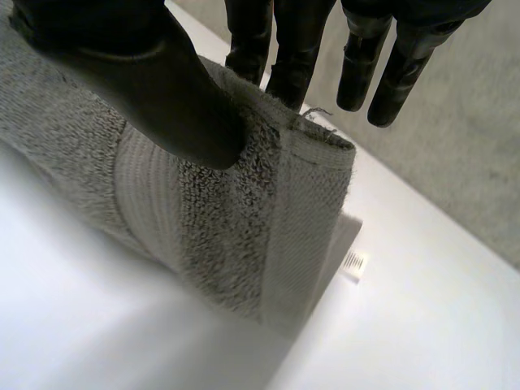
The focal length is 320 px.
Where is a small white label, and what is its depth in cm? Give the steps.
Pixel: (355, 264)
Edge pixels: (344, 259), (364, 269)
Size in the image = √((364 − 344)² + (269 − 259)²) = 22 px
True size ≈ 2.5 cm
Depth = focal length × true size ÷ size in the image = 320 × 2.5 ÷ 22 = 36.4 cm
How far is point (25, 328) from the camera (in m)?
0.177
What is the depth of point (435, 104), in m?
0.591
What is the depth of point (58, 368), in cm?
16.9
